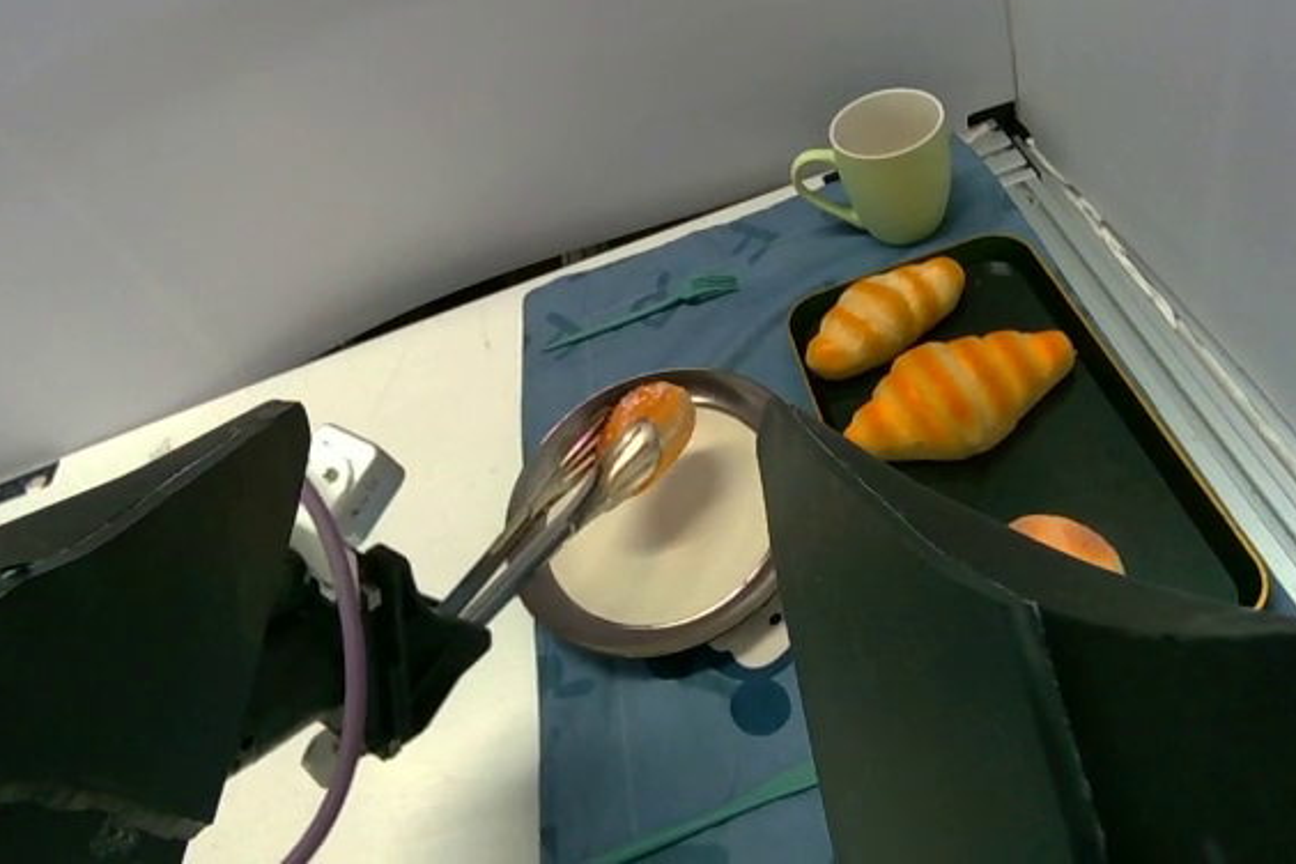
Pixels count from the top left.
1. How wide does the hand have to open to take the light green mug? Use a full sentence.
The span of the light green mug from edge to edge is 0.100 m.
2. Between the black tray and the thin green utensil at (x=702, y=288), which is at greater depth? Use a full sentence.
Between the thin green utensil at (x=702, y=288) and the black tray, the one that lies farther from the camera is the thin green utensil.
3. I'd like the distance from the camera to the light green mug. Use a full sentence.
Seen from the camera, the light green mug lies at a depth of 0.698 m.
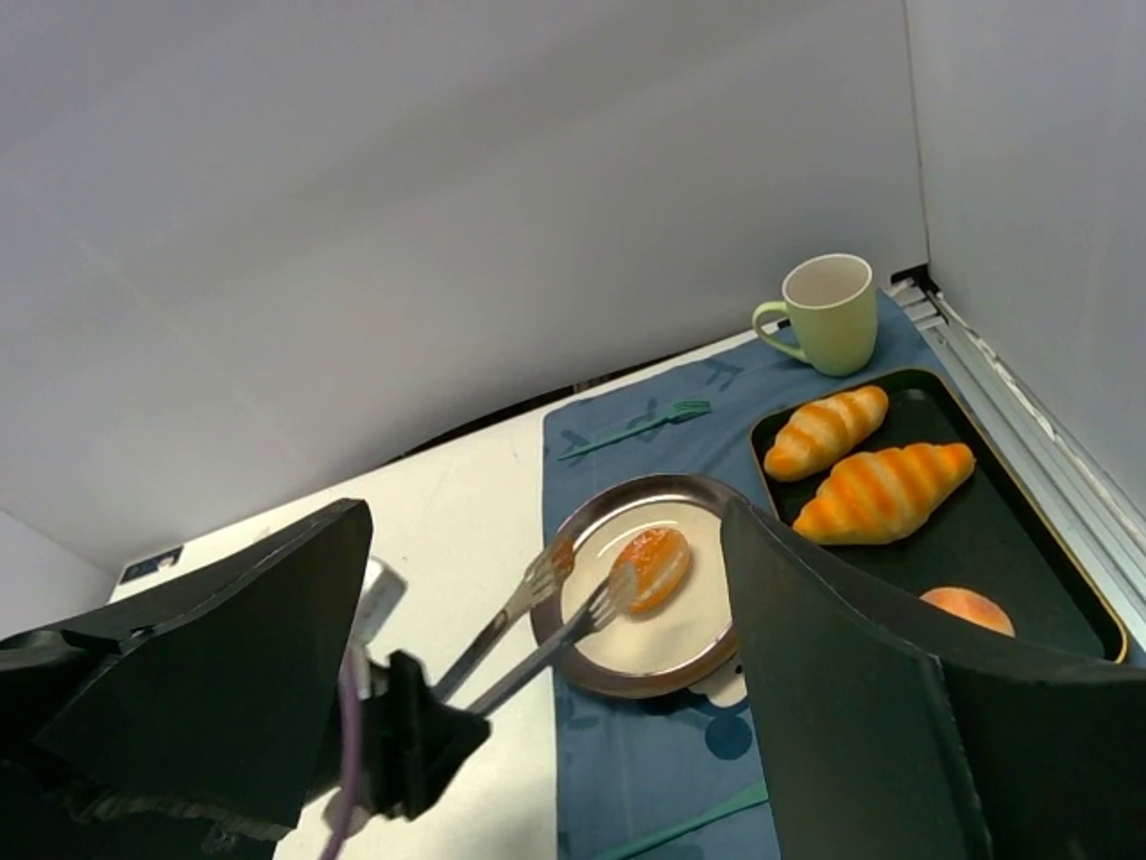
4. Between the paler round bun at (x=969, y=599) and the round dark-rimmed plate, which is at greater depth? Use a full sentence.
Between the round dark-rimmed plate and the paler round bun at (x=969, y=599), the one that lies farther from the camera is the round dark-rimmed plate.
5. I'd like the distance from the camera to the thin green utensil at (x=683, y=411). Use a full sentence.
Seen from the camera, the thin green utensil at (x=683, y=411) lies at a depth of 0.767 m.
